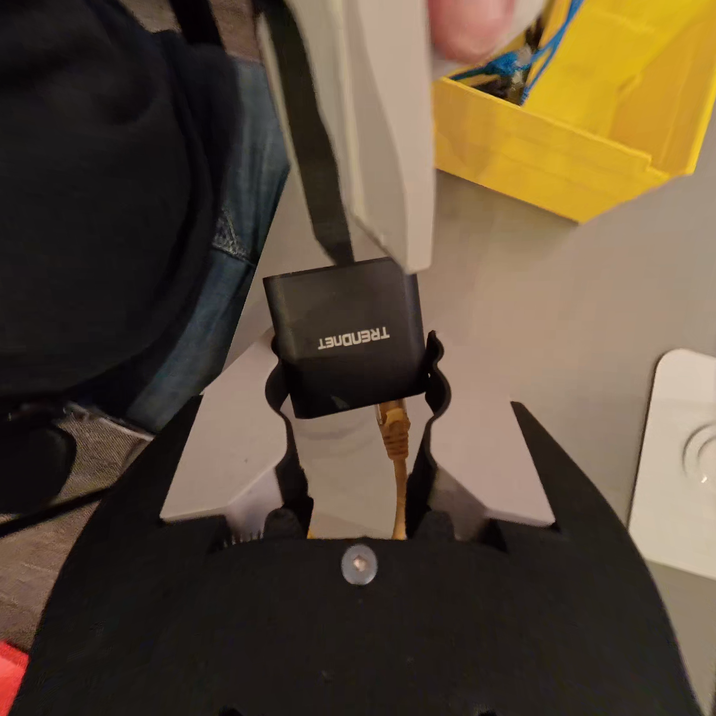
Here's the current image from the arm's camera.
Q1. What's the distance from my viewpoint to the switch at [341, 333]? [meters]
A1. 0.10 meters

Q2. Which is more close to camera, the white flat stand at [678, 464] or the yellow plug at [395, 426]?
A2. the yellow plug

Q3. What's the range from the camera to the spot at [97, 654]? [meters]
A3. 0.04 meters

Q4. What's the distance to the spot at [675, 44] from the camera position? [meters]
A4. 0.30 meters

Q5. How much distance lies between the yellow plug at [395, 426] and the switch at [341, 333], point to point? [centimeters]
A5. 4 centimeters

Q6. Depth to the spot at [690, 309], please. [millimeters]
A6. 341 millimeters

